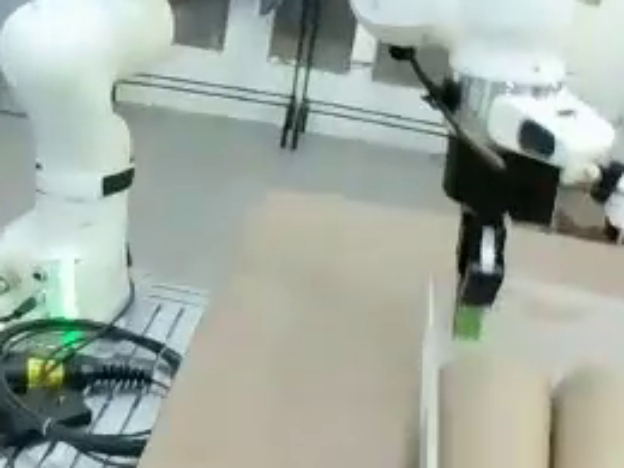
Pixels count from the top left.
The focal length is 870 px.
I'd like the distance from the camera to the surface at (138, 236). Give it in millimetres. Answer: About 2855 mm from the camera.
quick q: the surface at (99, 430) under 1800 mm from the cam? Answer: yes
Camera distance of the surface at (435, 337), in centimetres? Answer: 69.5 cm.
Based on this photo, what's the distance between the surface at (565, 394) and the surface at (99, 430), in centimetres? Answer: Roughly 46.7 cm in a straight line.
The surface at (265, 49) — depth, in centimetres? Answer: About 412.0 cm from the camera.
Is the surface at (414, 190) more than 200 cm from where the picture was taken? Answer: yes
